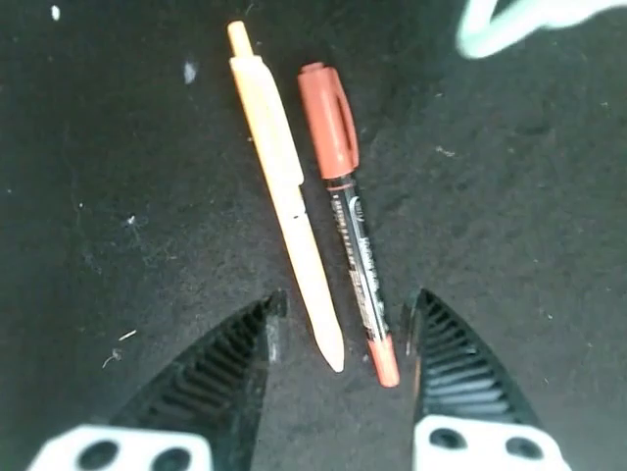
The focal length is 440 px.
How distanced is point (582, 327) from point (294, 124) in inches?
6.87

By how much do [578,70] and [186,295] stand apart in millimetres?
193

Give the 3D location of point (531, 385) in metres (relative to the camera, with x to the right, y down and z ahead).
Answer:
(0.107, 0.077, 0.230)

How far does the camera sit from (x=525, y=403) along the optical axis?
3.44 inches

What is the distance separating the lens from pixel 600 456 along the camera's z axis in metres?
0.251

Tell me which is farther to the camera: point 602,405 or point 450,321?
point 602,405

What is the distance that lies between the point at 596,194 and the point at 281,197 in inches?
5.69

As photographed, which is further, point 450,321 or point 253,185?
point 253,185

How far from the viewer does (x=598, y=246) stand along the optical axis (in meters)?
0.212

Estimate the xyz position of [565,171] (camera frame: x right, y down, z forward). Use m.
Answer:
(0.108, -0.029, 0.199)

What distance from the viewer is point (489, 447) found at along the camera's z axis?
7.6 cm

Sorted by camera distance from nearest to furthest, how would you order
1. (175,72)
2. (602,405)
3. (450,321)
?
(450,321), (175,72), (602,405)

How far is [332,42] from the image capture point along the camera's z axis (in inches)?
6.77

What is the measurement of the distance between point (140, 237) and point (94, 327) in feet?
0.149

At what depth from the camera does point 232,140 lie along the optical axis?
177mm

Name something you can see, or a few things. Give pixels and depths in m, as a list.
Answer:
- red-capped marker [348, 225]: 0.188 m
- yellow pen [284, 186]: 0.176 m
- pouch [518, 21]: 0.178 m

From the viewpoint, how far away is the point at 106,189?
0.579ft

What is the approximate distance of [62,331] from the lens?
0.622 feet
